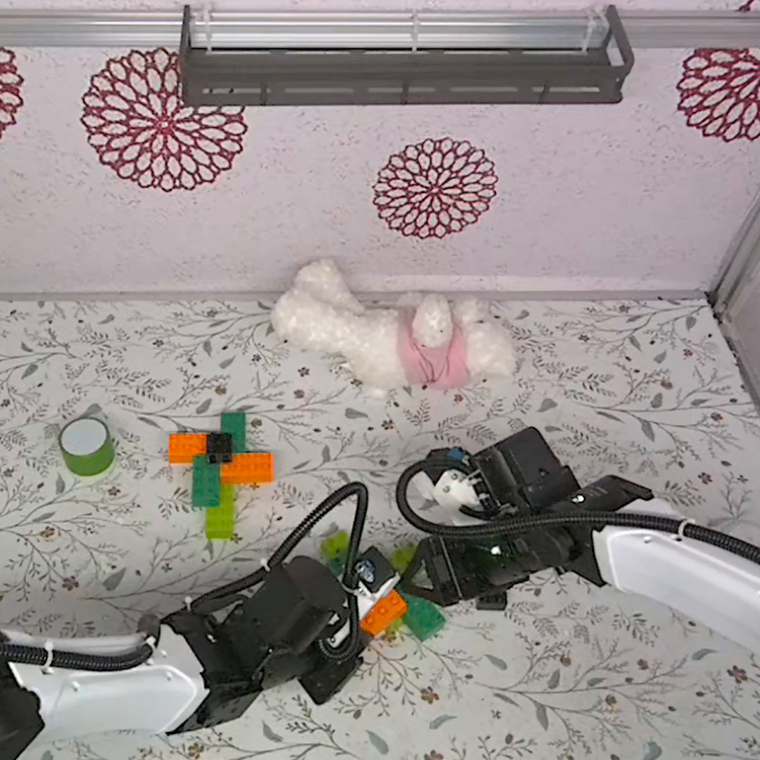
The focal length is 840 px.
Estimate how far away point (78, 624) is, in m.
0.921
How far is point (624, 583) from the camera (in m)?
0.618
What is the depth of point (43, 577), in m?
0.959
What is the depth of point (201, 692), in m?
0.607
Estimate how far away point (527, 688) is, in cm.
87.7
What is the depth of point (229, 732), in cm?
84.7
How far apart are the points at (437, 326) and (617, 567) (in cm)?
44.8
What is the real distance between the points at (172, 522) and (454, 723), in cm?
38.9
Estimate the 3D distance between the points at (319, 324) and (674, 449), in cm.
48.1
